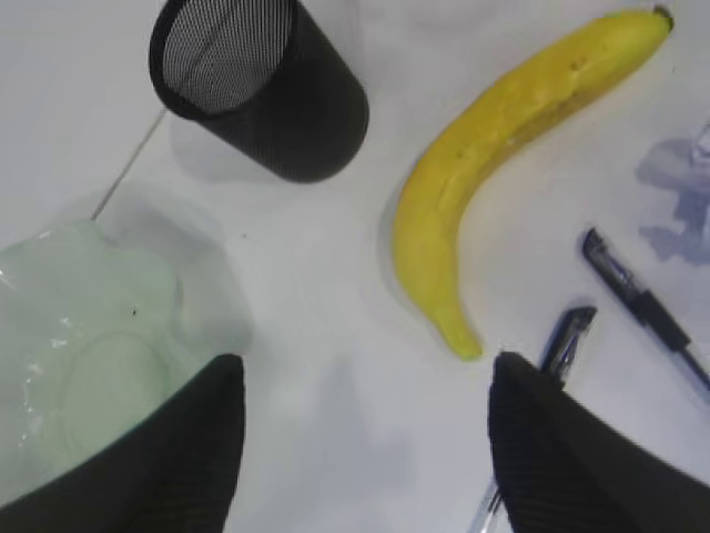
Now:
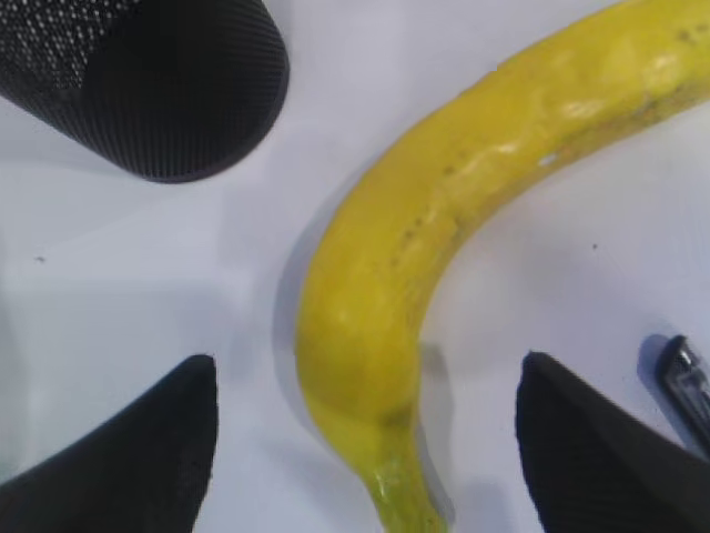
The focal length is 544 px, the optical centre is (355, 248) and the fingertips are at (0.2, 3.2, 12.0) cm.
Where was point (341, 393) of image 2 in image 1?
[416, 274]
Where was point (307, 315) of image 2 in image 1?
[395, 238]
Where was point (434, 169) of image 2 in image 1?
[451, 156]
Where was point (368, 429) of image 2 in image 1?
[431, 291]
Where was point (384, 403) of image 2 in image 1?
[438, 278]
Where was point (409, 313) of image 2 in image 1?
[447, 231]
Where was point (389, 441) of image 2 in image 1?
[443, 296]
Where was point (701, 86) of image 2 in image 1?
[590, 90]
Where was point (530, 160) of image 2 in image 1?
[501, 142]
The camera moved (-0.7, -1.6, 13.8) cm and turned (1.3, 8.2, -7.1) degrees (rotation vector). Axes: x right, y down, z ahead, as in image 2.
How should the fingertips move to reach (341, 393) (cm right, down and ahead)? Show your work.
Match in image 1: (416, 274)
Lens distortion: small
Corrected for the turn = (416, 274) rotated by (-1.3, -8.2, 7.1) degrees = (334, 289)
Parallax in y = 289 − 393 = -104 px
Pixels from centre = 289 − 248 = 41 px
Depth = (focal length × move down − pixels from centre × move ahead) ÷ parallax = (544 × (-1.6) − 41 × 13.8) ÷ (-104) = (-870.4 − 565.8) ÷ (-104) = -1436.2 ÷ (-104) = 13.8 cm
Right of the camera = (x − centre x) × depth ÷ focal length = (341 − 355) × 13.8 ÷ 544 = -0.4 cm
Down from the camera = (y − centre y) × depth ÷ focal length = (393 − 248) × 13.8 ÷ 544 = 3.7 cm
Offset = (right, down, depth) − fingertips = (-0.4, 3.7, 13.8) − (0.2, 3.2, 12.0) = (-0.6, 0.5, 1.8) cm
If I closed now, would that point be between the fingertips? maybe
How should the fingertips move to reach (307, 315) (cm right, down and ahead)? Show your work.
Match in image 1: (395, 238)
Lens distortion: small
Corrected for the turn = (395, 238) rotated by (-1.3, -8.2, 7.1) degrees = (317, 251)
Parallax in y = 251 − 315 = -64 px
Pixels from centre = 251 − 248 = 3 px
Depth = (focal length × move down − pixels from centre × move ahead) ÷ parallax = (544 × (-1.6) − 3 × 13.8) ÷ (-64) = (-870.4 − 41.4) ÷ (-64) = -911.8 ÷ (-64) = 14.2 cm
Right of the camera = (x − centre x) × depth ÷ focal length = (307 − 355) × 14.2 ÷ 544 = -1.3 cm
Down from the camera = (y − centre y) × depth ÷ focal length = (315 − 248) × 14.2 ÷ 544 = 1.7 cm
Offset = (right, down, depth) − fingertips = (-1.3, 1.7, 14.2) − (0.2, 3.2, 12.0) = (-1.5, -1.5, 2.2) cm
If I closed now, would that point be between the fingertips? no
